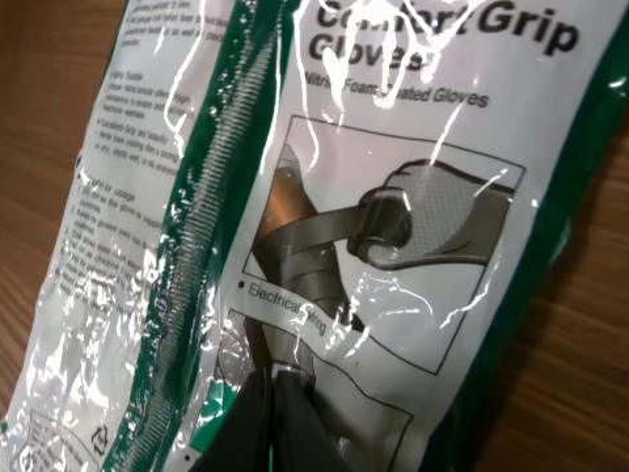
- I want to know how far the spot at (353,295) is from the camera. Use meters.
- The depth is 0.085 meters.
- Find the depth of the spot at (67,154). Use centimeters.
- Its depth is about 15.8 centimeters.
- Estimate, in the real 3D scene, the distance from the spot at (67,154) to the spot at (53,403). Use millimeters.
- About 92 millimeters apart.
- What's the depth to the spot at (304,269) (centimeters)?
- Maybe 9.1 centimeters.
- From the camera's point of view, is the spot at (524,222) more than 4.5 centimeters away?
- Yes.
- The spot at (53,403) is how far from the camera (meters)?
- Somewhere near 0.126 meters.
